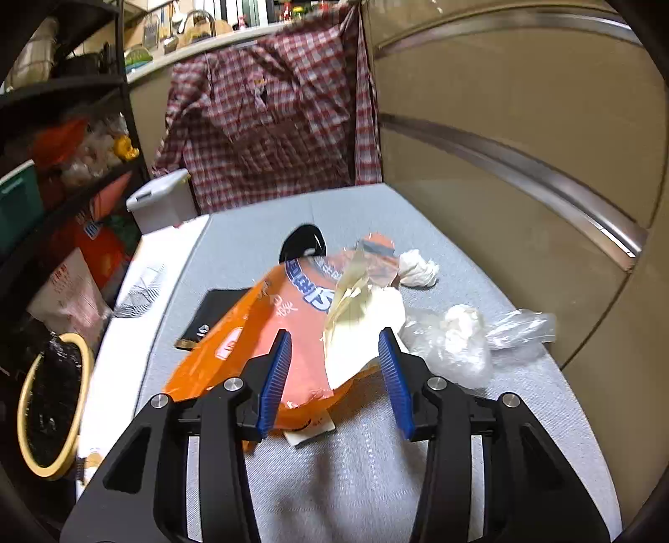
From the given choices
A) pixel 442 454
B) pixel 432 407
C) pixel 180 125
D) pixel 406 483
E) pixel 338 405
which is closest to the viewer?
pixel 442 454

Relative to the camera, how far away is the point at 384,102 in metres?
0.47

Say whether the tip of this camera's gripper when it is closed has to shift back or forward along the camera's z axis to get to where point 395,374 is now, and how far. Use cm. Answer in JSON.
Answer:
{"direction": "back", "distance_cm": 4.4}

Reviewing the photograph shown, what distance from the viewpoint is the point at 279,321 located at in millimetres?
195

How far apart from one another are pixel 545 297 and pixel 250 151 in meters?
0.92

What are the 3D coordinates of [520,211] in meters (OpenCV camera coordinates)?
(0.191, -0.064, 0.209)

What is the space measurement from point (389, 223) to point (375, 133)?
1.040 feet

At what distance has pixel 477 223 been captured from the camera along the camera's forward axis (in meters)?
0.29

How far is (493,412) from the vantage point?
0.06 meters

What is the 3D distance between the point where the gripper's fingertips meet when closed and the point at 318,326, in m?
0.07

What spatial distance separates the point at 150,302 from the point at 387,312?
0.29 meters

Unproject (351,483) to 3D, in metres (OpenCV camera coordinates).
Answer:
(0.011, 0.135, 0.125)

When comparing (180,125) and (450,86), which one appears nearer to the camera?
(450,86)

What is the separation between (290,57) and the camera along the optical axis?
50.6cm

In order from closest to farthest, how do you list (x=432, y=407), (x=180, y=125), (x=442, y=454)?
(x=442, y=454), (x=432, y=407), (x=180, y=125)

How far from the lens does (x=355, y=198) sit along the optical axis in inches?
17.68

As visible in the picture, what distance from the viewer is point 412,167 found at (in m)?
0.43

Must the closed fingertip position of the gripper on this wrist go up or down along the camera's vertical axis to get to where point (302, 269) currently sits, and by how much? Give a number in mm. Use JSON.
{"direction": "up", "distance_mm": 41}

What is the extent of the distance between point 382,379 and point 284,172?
2.789 feet

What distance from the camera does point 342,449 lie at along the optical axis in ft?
0.47

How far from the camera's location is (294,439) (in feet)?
0.47

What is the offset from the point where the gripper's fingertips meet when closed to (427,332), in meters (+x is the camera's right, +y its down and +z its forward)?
(0.060, 0.003, 0.032)

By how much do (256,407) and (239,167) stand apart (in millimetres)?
978

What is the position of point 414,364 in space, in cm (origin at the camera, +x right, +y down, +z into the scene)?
(3.0, 3.4, 8.9)

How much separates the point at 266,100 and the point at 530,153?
0.79 metres

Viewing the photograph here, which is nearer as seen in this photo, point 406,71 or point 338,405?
point 338,405

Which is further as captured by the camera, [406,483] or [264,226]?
[264,226]
